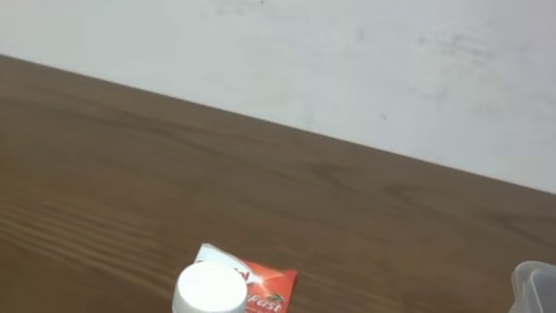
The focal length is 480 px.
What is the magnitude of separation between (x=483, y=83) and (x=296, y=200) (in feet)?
0.873

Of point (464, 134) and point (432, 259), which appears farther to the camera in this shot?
point (464, 134)

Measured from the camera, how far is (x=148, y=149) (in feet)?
1.682

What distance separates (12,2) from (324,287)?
59.0cm

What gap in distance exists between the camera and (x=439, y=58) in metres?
0.571

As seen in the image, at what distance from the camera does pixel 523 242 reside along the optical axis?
49.5 centimetres

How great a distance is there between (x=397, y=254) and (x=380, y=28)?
27.2 centimetres

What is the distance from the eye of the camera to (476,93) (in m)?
0.579

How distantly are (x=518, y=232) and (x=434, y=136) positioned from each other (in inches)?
6.02

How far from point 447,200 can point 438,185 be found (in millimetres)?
32

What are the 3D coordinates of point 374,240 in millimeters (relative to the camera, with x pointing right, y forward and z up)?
(87, 443, -78)

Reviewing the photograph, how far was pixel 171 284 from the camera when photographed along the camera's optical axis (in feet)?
1.113

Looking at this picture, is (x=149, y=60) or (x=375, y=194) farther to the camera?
(x=149, y=60)

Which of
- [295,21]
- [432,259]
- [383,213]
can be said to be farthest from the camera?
[295,21]

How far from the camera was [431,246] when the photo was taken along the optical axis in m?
0.455

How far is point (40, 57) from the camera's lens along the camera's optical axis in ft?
2.208

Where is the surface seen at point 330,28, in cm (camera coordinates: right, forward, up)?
(6.0, 58.1, 15.1)

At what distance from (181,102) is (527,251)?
1.441ft

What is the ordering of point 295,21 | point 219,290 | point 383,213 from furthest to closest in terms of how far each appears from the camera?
point 295,21 → point 383,213 → point 219,290

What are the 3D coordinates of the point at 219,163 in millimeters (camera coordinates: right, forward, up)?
(-64, 514, -8)

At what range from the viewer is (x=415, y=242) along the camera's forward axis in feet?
1.491

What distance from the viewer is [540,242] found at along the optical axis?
0.502 m

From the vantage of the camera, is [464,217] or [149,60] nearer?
[464,217]
